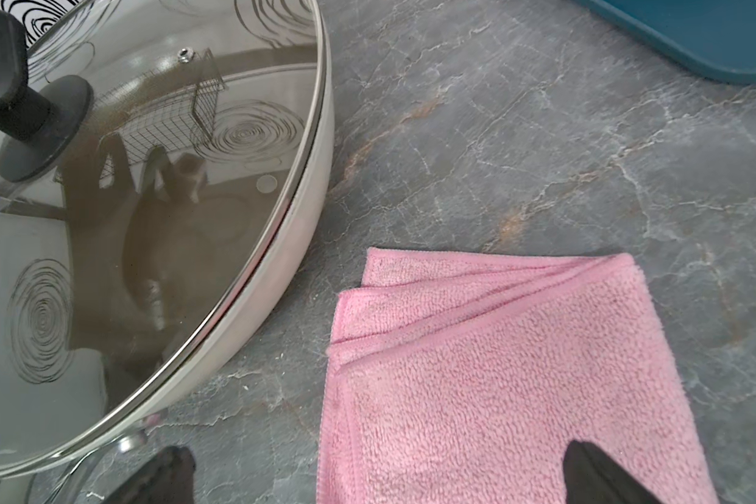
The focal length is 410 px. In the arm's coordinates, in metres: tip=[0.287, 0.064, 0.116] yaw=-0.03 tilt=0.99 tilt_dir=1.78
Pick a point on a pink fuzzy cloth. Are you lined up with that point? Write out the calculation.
Pink fuzzy cloth: pixel (471, 404)
Where the gripper would land if it went straight down: (460, 466)
Error right in the picture ~ 0.007 m
Error up in the picture ~ 0.023 m
Picture right, in the arm's axes = (cos(yaw), sin(yaw)) = (cos(-0.03), sin(-0.03)) = (1.000, -0.030)
Picture up, in the arm's axes = (-sin(yaw), cos(yaw)) = (0.030, 1.000)
Move = error right * picture right + error up * picture up = 0.007 * (1.000, -0.030) + 0.023 * (0.030, 1.000) = (0.008, 0.023) m
Goal = tip + move = (0.287, 0.064) + (0.008, 0.023) = (0.295, 0.087) m
Distance to move = sqrt(0.008**2 + 0.023**2) = 0.024 m
Lined up (within 0.02 m)? 0.024 >= 0.02, so no
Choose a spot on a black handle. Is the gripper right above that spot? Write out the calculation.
Black handle: pixel (2, 63)
Where the gripper would land if it went straight down: (460, 466)
Error right in the picture ~ -0.179 m
Error up in the picture ~ 0.156 m
Picture right, in the arm's axes = (cos(yaw), sin(yaw)) = (cos(-0.03), sin(-0.03)) = (1.000, -0.030)
Picture up, in the arm's axes = (-sin(yaw), cos(yaw)) = (0.030, 1.000)
Move = error right * picture right + error up * picture up = -0.179 * (1.000, -0.030) + 0.156 * (0.030, 1.000) = (-0.174, 0.161) m
Goal = tip + move = (0.287, 0.064) + (-0.174, 0.161) = (0.113, 0.225) m
Distance to move = sqrt((-0.174)**2 + 0.161**2) = 0.237 m
Lined up (within 0.02 m)? 0.237 >= 0.02, so no
